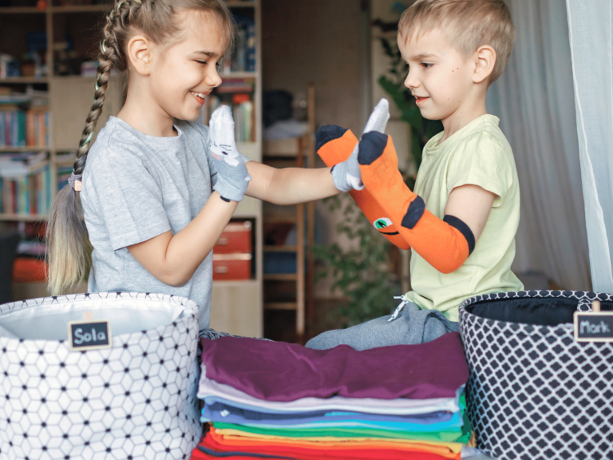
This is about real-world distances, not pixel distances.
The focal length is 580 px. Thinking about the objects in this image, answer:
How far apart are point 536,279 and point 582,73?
178cm

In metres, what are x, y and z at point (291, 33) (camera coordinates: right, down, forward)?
(-0.12, -1.57, 4.60)

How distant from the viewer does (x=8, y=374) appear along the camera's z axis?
63 centimetres

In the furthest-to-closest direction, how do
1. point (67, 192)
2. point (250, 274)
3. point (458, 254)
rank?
point (250, 274) → point (67, 192) → point (458, 254)

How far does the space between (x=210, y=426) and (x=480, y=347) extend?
0.36 meters

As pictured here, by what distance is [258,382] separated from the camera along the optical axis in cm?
68

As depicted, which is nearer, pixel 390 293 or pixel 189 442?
pixel 189 442

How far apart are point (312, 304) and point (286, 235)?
687 mm

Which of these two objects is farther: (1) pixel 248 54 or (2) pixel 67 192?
(1) pixel 248 54

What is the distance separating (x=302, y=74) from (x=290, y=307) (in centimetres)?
191

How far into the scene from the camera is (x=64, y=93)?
3.47 m

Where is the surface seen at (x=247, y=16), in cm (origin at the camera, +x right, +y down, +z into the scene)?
(-35, -128, 345)

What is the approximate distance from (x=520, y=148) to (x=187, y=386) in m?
1.82

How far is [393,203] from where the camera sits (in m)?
0.76

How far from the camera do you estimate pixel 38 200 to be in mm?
3641

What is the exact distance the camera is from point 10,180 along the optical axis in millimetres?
3638

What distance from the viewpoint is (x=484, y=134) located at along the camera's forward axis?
89 centimetres

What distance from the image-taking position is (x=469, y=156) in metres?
0.87

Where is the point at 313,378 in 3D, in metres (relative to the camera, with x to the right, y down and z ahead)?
(0.01, 0.18, 0.68)

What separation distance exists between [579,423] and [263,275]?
10.5ft

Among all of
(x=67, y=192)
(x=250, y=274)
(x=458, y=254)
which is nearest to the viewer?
(x=458, y=254)

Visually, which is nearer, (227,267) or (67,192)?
(67,192)

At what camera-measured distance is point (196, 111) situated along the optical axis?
0.97m
